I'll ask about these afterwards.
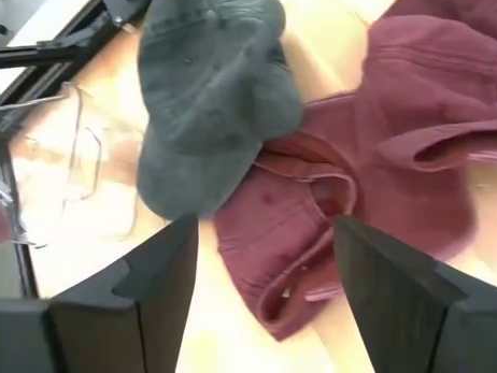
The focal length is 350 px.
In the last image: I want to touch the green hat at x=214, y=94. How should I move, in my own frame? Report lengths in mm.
24 millimetres to the left, then 25 millimetres up, then 175 millimetres forward.
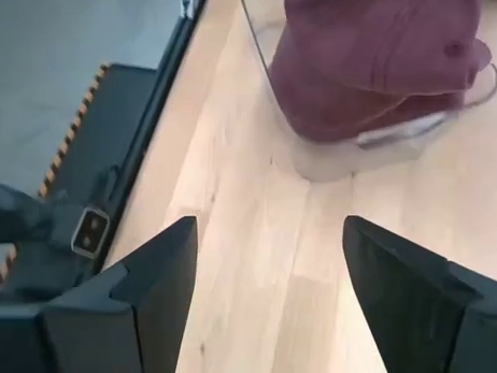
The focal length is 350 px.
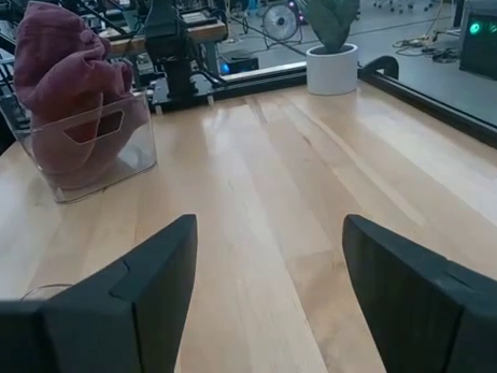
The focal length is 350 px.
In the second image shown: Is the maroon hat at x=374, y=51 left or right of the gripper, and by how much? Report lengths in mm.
96 millimetres to the right.
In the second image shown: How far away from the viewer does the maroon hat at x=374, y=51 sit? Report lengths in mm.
Approximately 262 millimetres.
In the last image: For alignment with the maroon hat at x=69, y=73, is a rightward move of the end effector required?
No.
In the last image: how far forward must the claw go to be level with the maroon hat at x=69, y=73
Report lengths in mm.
Approximately 320 millimetres.
